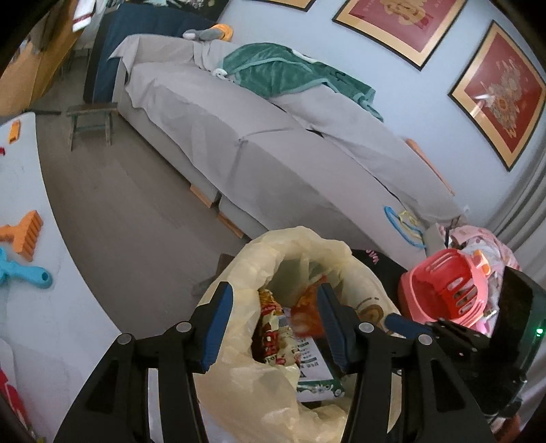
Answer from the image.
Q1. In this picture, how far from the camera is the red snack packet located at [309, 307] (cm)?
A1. 25.3 cm

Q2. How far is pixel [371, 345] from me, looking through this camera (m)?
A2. 0.064 m

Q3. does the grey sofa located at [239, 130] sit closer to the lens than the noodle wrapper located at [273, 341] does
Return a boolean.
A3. False

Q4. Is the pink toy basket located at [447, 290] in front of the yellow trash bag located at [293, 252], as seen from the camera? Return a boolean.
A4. False

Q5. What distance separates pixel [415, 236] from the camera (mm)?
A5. 722 mm

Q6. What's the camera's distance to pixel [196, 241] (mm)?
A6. 783 mm

